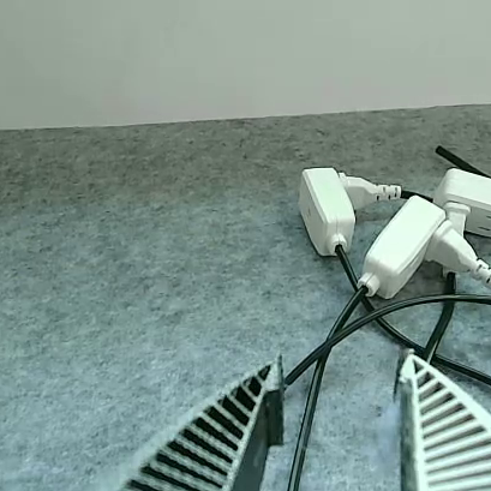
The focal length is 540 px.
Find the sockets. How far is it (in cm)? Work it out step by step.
Pixel: (403, 243)
Edge pixels: (380, 232), (421, 261)
Apparent span = √((421 − 380)² + (261 − 232)²) = 50 px
Actual span ≈ 2.7 cm
Depth = focal length × actual span ÷ apparent span = 540 × 2.7 ÷ 50 = 29.2 cm
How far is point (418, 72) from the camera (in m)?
0.447
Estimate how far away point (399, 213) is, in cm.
29.6
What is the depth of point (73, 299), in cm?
31.2
